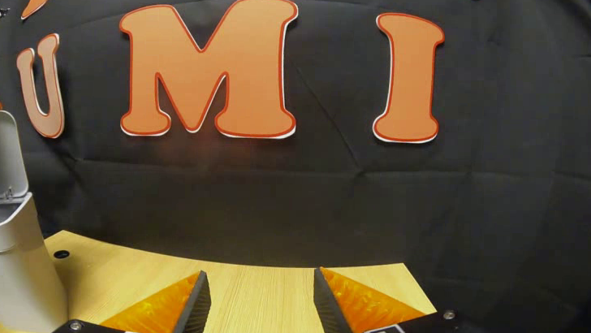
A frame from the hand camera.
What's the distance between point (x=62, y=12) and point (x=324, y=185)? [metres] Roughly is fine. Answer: 0.80 meters
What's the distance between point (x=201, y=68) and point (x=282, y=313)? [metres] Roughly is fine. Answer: 0.51 meters
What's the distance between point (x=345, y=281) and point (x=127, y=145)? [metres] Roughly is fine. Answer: 0.48 meters
